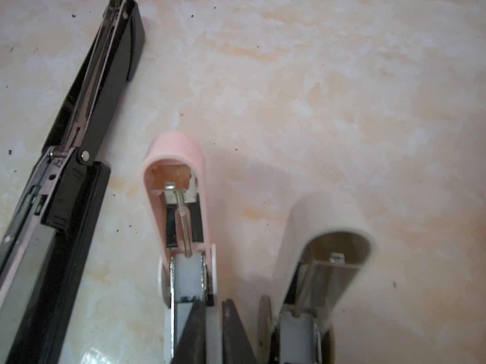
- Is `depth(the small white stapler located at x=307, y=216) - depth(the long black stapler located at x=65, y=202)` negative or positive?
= negative
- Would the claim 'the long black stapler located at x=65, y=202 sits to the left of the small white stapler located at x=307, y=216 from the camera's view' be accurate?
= yes
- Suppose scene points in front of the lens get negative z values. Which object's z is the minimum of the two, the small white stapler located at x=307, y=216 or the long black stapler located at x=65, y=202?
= the long black stapler
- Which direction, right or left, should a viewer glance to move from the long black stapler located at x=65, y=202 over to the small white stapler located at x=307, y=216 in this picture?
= right
